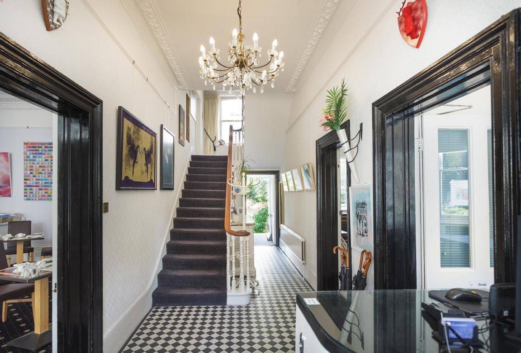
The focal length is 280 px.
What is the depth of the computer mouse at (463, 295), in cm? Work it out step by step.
Edges: (445, 293), (482, 298)
Physical span ≈ 17.3 cm
Apparent span = √((482 − 445)² + (298 − 293)²) = 37 px
Distance = focal length × physical span ÷ apparent span = 280 × 17.3 ÷ 37 = 130.9 cm
